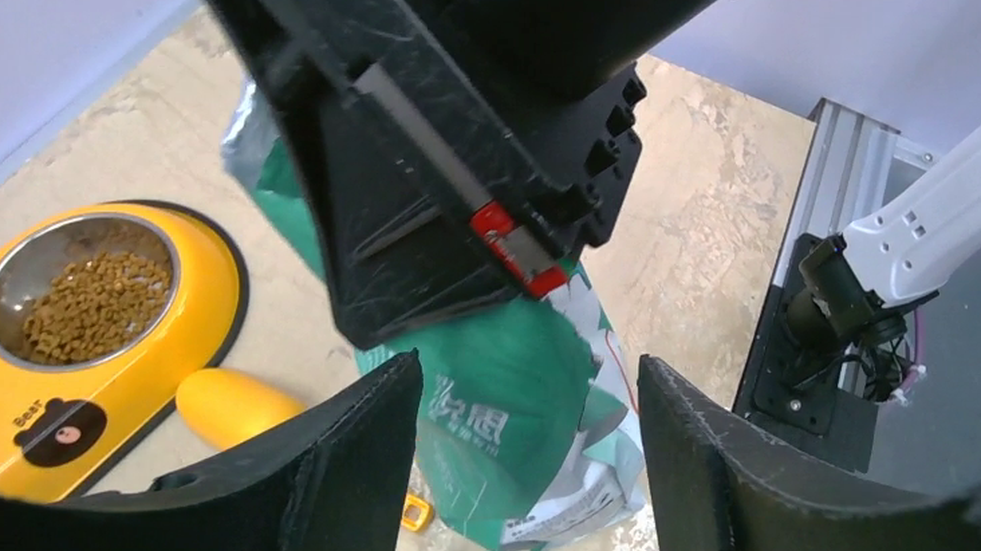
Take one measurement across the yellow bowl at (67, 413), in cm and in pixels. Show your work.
True size ≈ 21.3 cm
Edge pixels: (115, 204), (115, 463)
Size in the image = 463 − 204 = 259 px
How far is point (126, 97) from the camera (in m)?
0.591
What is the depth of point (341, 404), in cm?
10.8
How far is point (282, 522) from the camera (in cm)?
7.0
